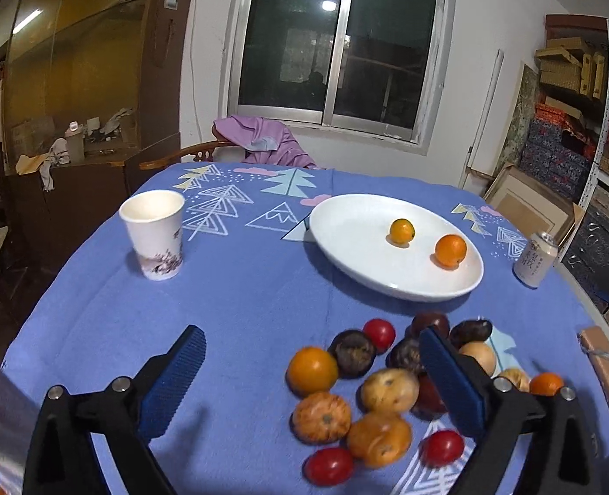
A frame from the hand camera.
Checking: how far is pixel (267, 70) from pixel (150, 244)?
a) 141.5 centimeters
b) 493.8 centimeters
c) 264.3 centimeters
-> a)
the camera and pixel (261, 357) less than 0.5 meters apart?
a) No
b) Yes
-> b)
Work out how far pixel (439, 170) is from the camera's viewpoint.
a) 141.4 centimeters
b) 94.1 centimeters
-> a)
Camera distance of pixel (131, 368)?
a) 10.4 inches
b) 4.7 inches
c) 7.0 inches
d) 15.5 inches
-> c)
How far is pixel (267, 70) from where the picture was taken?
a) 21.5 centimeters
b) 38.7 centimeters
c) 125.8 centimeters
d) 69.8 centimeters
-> c)
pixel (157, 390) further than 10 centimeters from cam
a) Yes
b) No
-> b)
